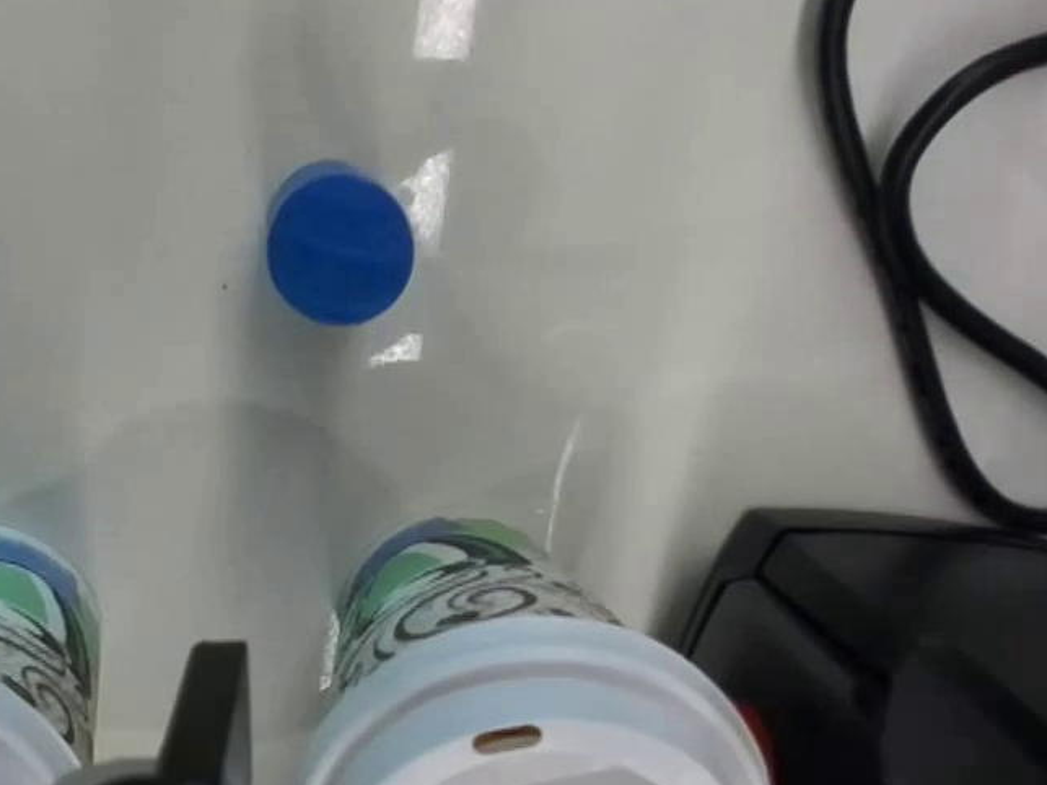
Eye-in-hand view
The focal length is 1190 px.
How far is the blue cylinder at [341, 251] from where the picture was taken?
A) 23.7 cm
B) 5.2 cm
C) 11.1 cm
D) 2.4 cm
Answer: A
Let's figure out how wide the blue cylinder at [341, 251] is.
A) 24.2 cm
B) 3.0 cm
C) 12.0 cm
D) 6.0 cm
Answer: B
